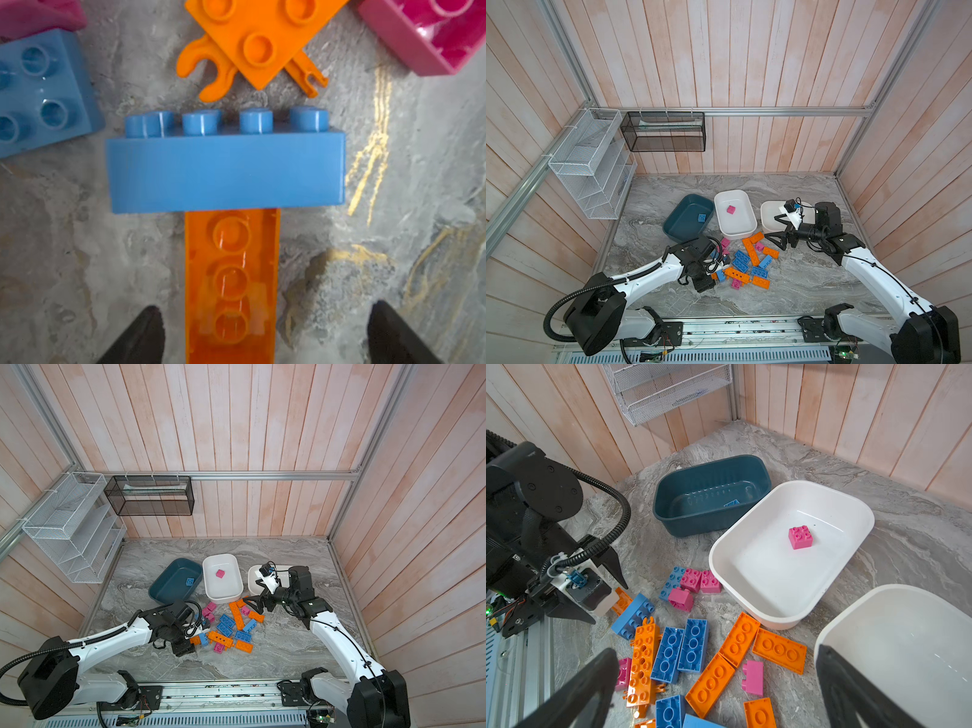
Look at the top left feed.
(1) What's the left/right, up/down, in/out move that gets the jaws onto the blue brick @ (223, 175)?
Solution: left 1.0 centimeters, up 4.4 centimeters and forward 0.9 centimeters
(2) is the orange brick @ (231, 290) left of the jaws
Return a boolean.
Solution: true
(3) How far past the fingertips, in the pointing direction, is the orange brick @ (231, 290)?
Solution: 1.6 centimeters
